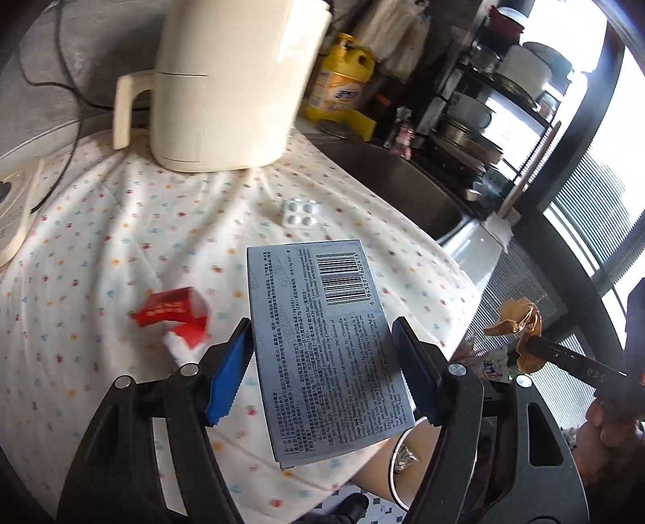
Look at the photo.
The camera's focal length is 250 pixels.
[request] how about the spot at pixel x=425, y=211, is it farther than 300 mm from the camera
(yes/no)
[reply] yes
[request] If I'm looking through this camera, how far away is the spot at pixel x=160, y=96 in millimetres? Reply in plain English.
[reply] Roughly 194 mm from the viewpoint.
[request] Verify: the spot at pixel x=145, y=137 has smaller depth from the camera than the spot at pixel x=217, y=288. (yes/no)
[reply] no
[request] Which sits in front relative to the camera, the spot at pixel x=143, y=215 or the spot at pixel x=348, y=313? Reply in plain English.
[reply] The spot at pixel x=348, y=313 is closest.
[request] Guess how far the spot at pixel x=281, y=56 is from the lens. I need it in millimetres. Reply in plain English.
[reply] 208 mm from the camera.
